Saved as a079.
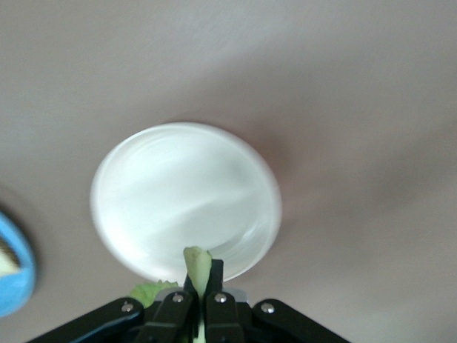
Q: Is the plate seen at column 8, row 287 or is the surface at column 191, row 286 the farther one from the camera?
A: the plate seen at column 8, row 287
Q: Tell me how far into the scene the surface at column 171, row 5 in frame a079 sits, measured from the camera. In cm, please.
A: 25.7 cm
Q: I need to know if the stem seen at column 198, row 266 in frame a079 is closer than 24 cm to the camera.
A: yes
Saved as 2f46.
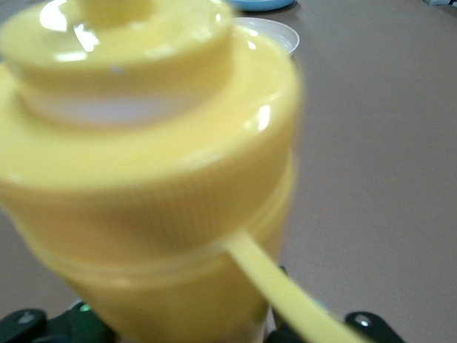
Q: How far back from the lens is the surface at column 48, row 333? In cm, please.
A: 10.1 cm
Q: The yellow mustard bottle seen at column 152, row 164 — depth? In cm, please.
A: 10.1 cm
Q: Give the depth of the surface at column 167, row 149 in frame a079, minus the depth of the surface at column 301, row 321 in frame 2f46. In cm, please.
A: 20.1 cm
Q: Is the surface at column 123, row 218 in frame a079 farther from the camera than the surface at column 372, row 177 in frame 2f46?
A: yes
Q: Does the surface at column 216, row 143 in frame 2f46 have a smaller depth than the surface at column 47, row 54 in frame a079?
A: yes
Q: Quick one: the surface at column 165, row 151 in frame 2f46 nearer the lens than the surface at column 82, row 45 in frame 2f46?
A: yes
